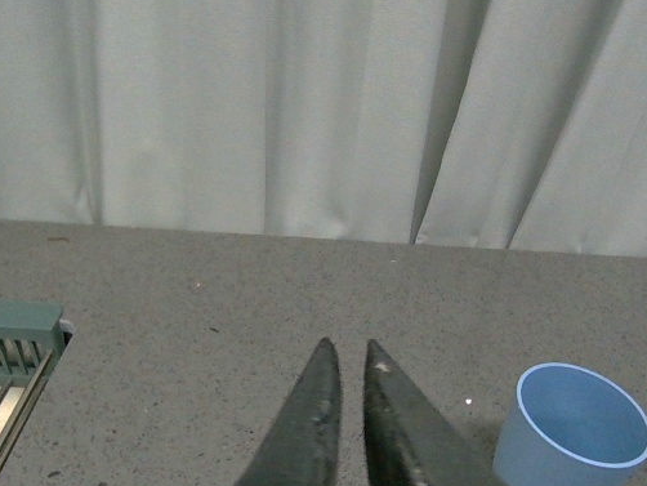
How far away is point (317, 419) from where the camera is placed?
0.074 metres

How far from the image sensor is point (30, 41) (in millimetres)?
532

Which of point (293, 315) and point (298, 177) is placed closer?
point (293, 315)

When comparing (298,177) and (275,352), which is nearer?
(275,352)

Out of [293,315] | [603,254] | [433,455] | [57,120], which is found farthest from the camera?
[603,254]

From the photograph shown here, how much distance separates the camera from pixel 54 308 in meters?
0.494

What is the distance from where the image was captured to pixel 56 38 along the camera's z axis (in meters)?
0.539

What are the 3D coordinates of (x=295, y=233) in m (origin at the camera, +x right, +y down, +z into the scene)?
(-0.037, -0.011, 0.670)

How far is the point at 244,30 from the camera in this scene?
0.528m

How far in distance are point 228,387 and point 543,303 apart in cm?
37.3

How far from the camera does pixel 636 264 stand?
0.696m

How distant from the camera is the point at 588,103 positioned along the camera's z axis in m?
0.582

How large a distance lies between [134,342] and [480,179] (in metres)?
0.434

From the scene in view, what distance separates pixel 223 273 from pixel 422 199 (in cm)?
26.5

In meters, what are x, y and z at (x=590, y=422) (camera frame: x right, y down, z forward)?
(0.184, 0.124, 0.358)

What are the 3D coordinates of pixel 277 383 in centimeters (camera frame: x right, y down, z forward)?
(-4.1, 12.4, 45.0)

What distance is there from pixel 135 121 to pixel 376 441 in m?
0.566

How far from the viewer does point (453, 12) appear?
1.787 feet

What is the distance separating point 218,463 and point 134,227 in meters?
0.366

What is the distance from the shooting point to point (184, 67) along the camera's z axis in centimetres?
54.4

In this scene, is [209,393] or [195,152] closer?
[209,393]

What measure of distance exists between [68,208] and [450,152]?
476mm

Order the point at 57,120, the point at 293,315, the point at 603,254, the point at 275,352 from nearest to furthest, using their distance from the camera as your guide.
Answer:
the point at 275,352 → the point at 293,315 → the point at 57,120 → the point at 603,254
